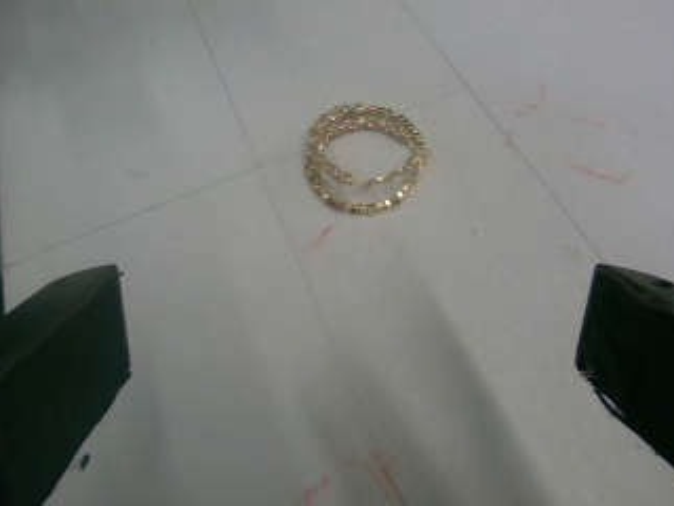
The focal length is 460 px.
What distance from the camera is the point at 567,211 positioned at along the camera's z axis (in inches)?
6.46

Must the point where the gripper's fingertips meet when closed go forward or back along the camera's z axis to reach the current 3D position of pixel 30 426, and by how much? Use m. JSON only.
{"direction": "back", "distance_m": 0.055}

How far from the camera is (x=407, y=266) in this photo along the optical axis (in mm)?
159

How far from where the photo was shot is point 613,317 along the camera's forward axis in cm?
8.3

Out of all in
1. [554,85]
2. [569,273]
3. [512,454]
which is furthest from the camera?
[554,85]

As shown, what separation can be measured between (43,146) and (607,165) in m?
0.230

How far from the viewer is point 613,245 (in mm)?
158

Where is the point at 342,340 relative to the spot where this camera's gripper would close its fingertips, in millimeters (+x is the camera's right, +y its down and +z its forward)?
(0, 22, 37)

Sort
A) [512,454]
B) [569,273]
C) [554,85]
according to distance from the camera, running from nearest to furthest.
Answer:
[512,454] → [569,273] → [554,85]

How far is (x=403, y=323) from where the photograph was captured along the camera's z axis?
15.0 centimetres

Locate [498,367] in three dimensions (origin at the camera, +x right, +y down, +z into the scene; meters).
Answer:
(0.049, 0.035, 0.142)

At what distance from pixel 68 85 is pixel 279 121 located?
0.354 ft

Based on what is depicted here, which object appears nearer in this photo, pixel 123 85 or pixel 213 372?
pixel 213 372

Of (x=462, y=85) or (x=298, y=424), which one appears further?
(x=462, y=85)

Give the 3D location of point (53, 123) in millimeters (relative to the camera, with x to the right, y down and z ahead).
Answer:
(-129, -59, 199)

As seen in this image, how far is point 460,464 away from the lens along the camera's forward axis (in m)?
0.131

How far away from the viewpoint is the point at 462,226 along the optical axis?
0.164 metres

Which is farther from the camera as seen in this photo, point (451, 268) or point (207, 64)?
point (207, 64)

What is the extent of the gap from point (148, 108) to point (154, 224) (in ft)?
0.201

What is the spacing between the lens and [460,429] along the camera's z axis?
135 mm

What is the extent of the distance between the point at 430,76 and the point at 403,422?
5.50 inches

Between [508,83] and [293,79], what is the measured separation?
0.296 feet

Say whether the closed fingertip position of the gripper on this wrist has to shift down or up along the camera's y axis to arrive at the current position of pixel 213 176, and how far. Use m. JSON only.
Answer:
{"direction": "up", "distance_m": 0.037}

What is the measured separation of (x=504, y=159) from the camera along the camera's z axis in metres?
0.176

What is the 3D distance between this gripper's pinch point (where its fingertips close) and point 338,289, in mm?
45

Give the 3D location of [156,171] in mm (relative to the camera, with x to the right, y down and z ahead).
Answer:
(-74, -33, 184)

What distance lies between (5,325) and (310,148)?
0.136m
